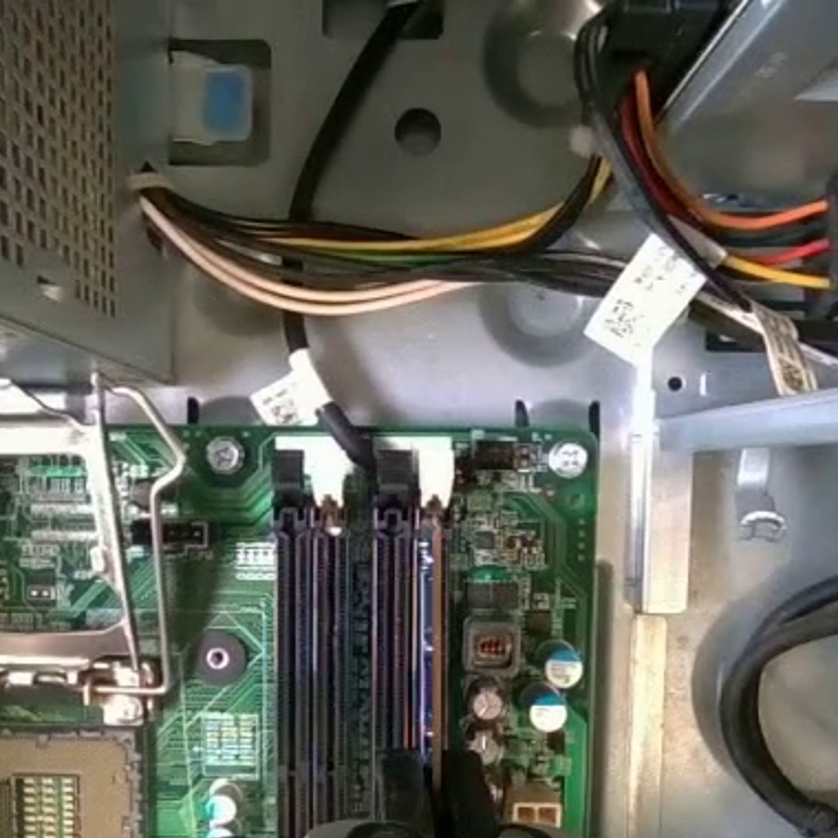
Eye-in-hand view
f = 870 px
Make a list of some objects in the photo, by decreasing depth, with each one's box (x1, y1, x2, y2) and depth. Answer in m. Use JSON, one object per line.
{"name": "black cable", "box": [168, 212, 620, 296], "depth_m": 0.181}
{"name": "black cable", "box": [143, 159, 602, 258], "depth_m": 0.173}
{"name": "metal bracket", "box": [734, 448, 787, 542], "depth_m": 0.172}
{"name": "black cable", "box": [573, 7, 752, 311], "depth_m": 0.132}

